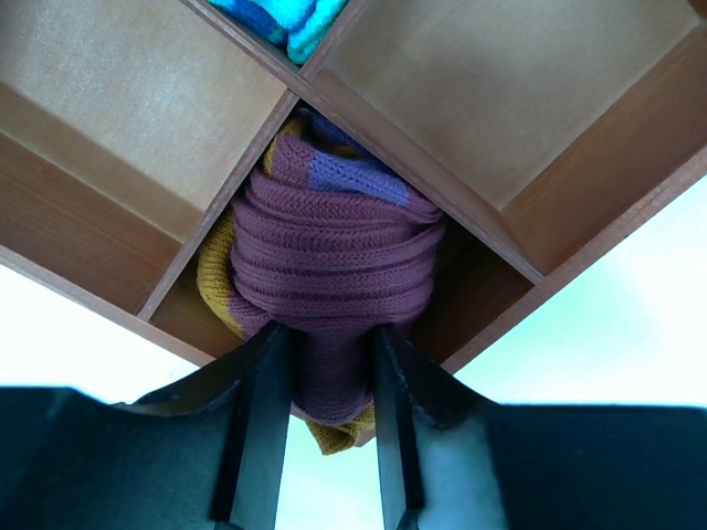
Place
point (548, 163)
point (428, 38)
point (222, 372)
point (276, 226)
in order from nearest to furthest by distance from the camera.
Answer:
point (222, 372) < point (276, 226) < point (428, 38) < point (548, 163)

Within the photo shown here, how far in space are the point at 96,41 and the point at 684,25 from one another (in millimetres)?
181

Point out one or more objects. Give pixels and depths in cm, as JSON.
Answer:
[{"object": "wooden divider tray", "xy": [133, 110], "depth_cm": 14.4}]

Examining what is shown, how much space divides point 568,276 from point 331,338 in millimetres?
70

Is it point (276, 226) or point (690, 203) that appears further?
point (690, 203)

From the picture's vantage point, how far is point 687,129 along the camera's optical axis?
0.373ft

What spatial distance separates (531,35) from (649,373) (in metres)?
0.168

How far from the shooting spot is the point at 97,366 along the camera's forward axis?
203 millimetres

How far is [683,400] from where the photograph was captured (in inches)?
8.46

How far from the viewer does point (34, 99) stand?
14.2cm

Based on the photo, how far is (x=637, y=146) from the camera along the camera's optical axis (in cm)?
12.5

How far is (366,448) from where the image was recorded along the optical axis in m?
0.234

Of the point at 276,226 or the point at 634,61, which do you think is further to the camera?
the point at 634,61

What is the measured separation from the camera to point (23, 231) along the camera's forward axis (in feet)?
0.413

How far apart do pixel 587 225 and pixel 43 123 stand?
7.02 inches

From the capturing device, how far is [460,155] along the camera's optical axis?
0.497 feet

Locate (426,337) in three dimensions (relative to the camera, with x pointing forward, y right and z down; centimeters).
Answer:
(15.4, 2.7, 2.5)

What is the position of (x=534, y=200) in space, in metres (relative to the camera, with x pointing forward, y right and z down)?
(0.150, 0.063, -0.023)
